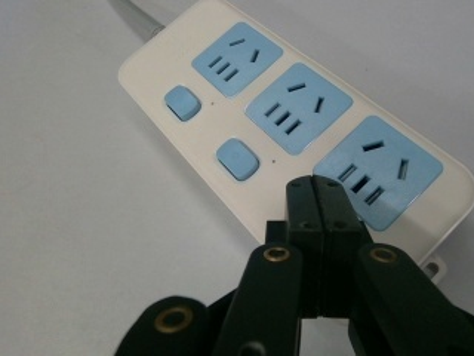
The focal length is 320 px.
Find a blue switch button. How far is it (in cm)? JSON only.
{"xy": [236, 156], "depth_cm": 12.9}
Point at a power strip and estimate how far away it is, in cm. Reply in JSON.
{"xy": [265, 122], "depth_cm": 13.3}
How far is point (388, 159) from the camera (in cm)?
11.7
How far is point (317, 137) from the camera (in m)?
0.126
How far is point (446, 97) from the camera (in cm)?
15.2
